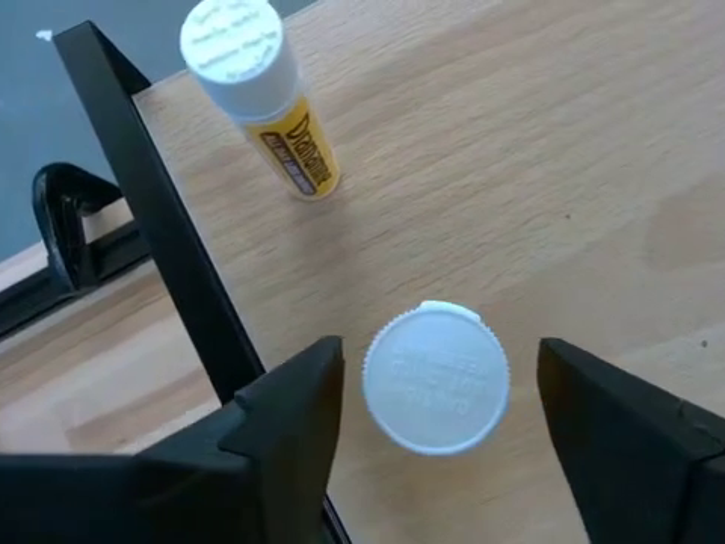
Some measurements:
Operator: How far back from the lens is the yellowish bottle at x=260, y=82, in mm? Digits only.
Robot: 89
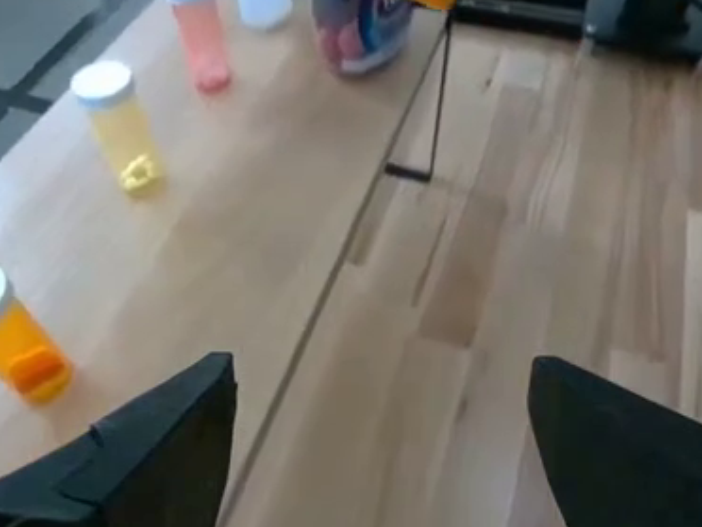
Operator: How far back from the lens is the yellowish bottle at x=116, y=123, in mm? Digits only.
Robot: 277
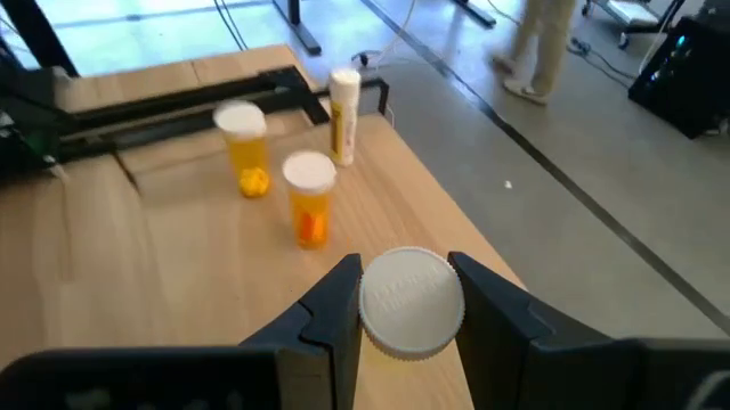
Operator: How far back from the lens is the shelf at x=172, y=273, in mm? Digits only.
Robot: 212
